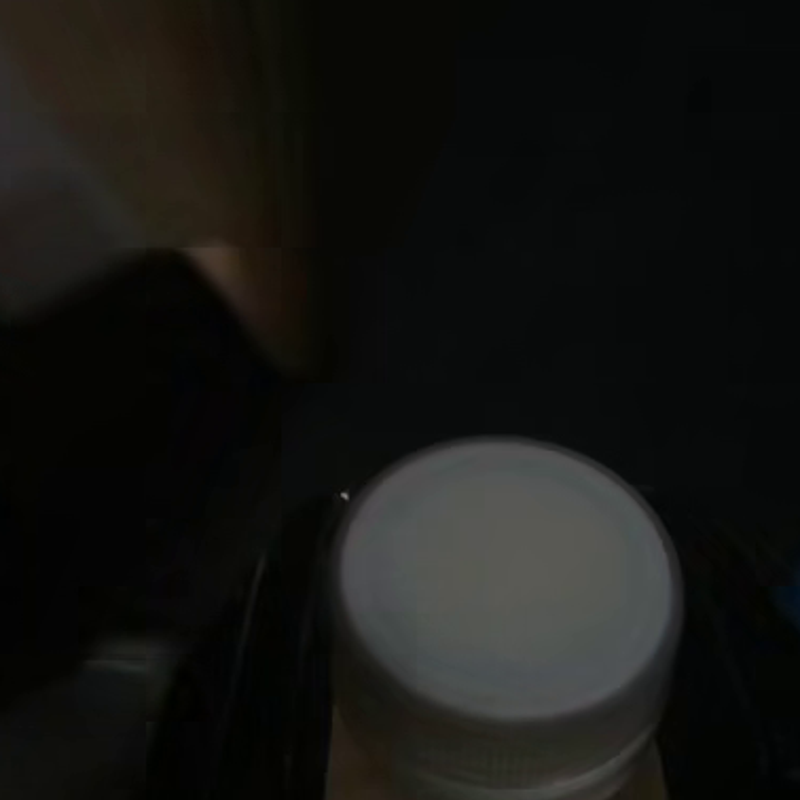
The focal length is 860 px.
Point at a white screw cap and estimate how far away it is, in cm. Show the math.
Location: (506, 604)
Edge pixels: (335, 634), (680, 634)
Size in the image = 680 − 335 = 345 px
Physical size ≈ 3.0 cm
Distance = focal length × physical size / size in the image = 860 × 3.0 / 345 = 7.5 cm
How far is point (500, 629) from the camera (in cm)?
7.5
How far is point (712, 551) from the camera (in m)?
0.09
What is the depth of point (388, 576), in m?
0.08
